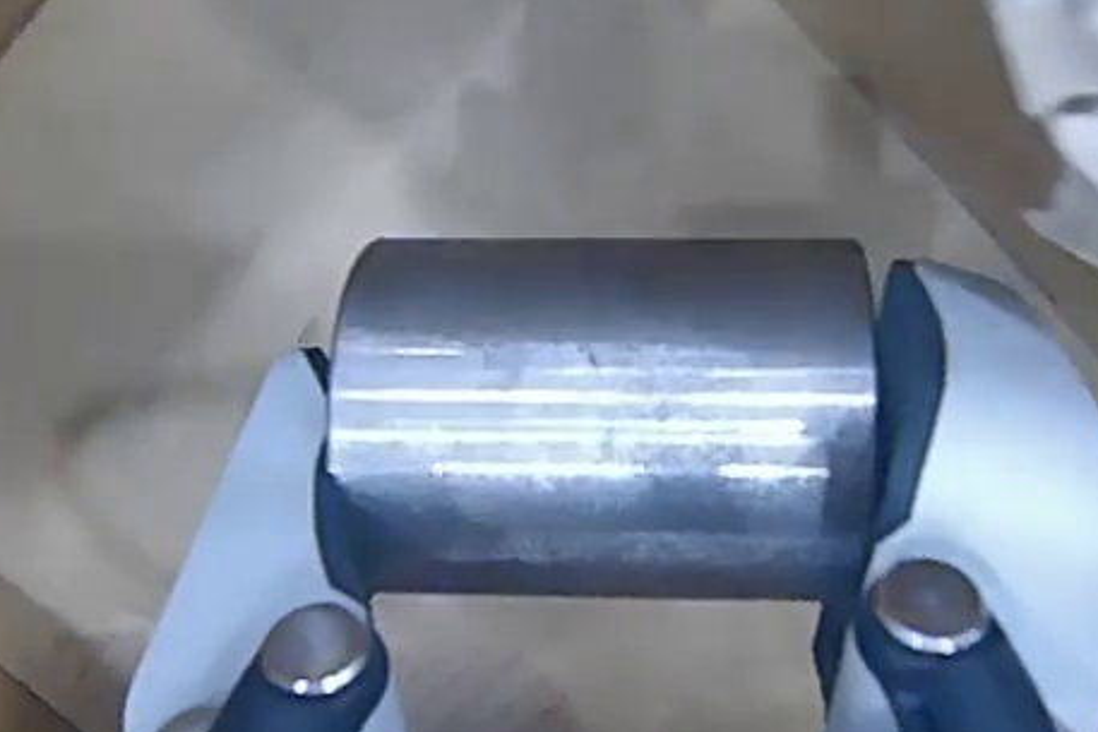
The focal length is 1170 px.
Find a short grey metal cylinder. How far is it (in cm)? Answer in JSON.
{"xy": [601, 481], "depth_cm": 10.9}
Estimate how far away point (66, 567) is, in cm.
24.6
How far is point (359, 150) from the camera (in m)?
0.223
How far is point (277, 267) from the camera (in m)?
0.229
